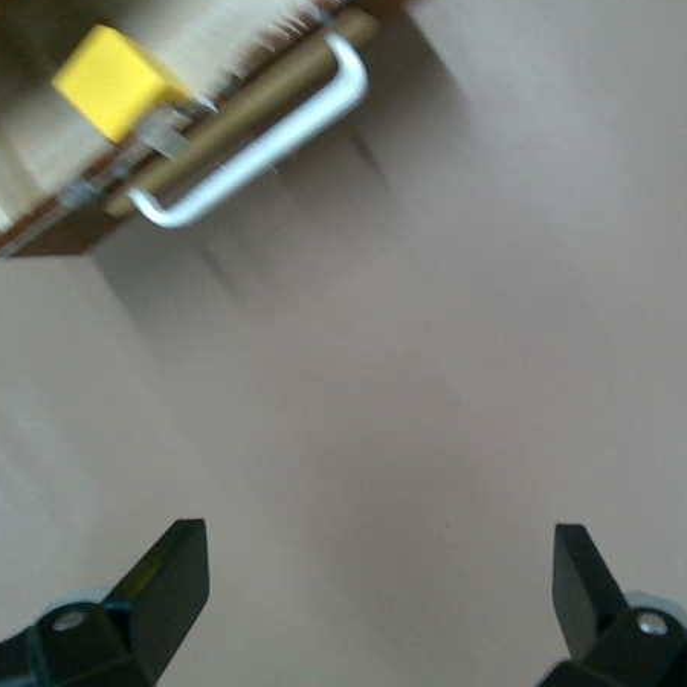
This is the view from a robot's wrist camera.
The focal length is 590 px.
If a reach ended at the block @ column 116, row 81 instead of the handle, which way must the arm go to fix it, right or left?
Right
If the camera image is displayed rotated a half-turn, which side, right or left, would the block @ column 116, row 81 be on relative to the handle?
Right
